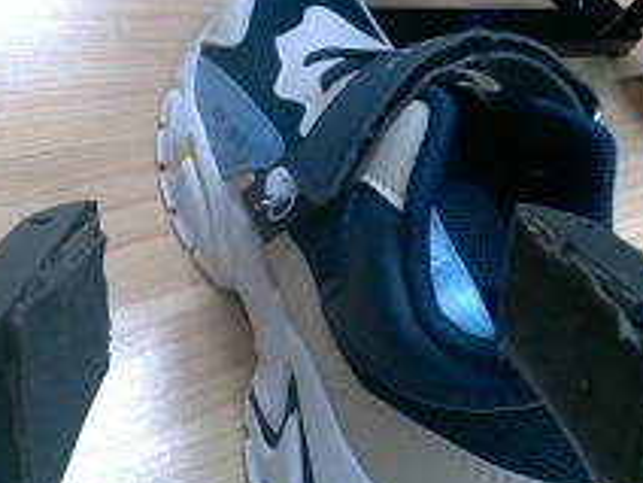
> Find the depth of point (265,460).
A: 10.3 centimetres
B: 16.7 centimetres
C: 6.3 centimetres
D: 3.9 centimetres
B
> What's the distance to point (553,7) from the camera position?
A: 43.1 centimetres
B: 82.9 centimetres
A
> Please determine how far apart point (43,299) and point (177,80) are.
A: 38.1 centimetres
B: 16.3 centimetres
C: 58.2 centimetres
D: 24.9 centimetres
B
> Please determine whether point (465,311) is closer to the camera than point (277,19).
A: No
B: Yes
B
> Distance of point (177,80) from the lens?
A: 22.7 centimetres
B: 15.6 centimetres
A
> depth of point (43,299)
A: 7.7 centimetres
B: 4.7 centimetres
A
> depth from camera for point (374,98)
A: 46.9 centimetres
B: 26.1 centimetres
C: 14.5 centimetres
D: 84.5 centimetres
C
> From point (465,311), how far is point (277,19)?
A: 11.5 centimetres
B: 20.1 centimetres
A
